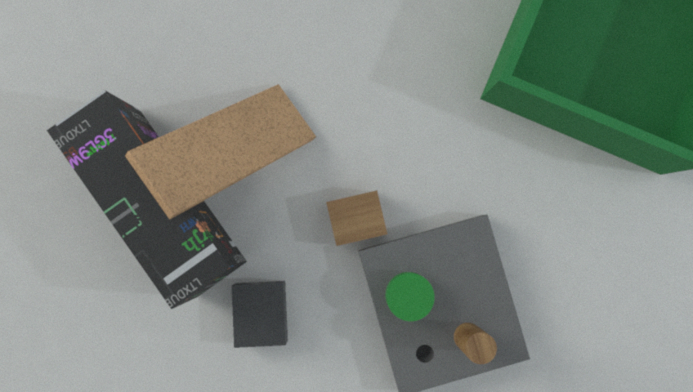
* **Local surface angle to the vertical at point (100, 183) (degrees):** 90
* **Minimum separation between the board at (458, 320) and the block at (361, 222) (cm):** 0.5
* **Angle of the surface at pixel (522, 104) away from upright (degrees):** 0
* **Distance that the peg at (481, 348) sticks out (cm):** 4.0
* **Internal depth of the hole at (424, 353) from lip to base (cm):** 1.5
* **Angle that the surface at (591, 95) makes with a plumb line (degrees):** 90
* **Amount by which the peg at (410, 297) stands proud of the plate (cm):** 1.3
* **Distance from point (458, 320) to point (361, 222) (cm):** 8.7
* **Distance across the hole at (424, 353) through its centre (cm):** 1.1
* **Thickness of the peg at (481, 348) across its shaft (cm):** 1.8
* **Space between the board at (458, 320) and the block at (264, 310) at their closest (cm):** 5.1
